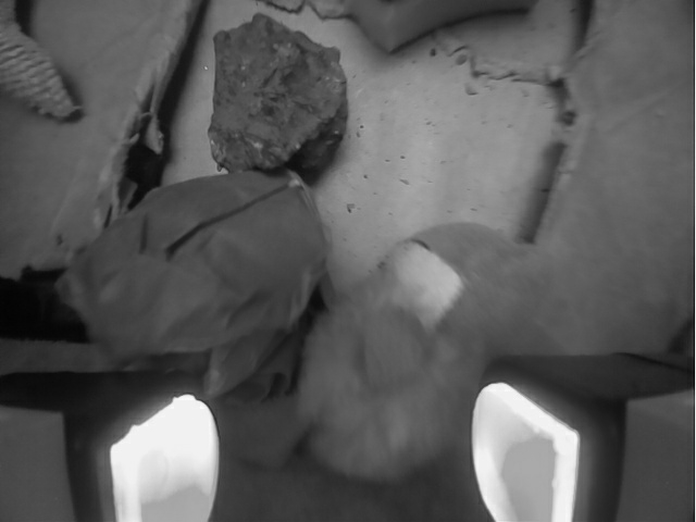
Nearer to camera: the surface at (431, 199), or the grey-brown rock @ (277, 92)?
the grey-brown rock @ (277, 92)

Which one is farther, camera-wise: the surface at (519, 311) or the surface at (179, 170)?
the surface at (179, 170)

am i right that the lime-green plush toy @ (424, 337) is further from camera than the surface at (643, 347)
no

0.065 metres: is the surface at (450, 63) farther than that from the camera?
yes

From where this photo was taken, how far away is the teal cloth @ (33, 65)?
around 0.085 metres

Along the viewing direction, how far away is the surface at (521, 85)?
around 0.101 metres

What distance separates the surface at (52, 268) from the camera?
around 0.097 metres

